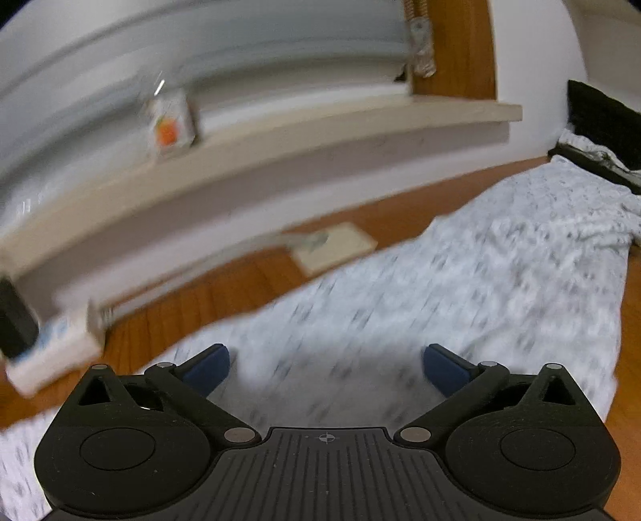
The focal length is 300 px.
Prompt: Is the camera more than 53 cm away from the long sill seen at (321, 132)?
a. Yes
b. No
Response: b. No

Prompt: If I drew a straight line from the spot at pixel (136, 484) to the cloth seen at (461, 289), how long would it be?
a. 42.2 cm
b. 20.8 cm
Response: b. 20.8 cm

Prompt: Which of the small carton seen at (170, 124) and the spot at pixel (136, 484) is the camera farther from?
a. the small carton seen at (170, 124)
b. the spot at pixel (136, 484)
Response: a. the small carton seen at (170, 124)

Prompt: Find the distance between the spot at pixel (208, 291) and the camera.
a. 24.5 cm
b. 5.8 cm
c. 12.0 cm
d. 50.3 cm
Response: a. 24.5 cm

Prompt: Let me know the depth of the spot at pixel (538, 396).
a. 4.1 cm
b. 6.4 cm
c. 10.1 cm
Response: b. 6.4 cm

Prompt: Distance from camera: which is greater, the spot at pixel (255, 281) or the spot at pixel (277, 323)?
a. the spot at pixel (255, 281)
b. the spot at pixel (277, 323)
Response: a. the spot at pixel (255, 281)

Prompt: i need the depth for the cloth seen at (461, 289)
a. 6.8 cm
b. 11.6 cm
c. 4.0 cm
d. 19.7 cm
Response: d. 19.7 cm

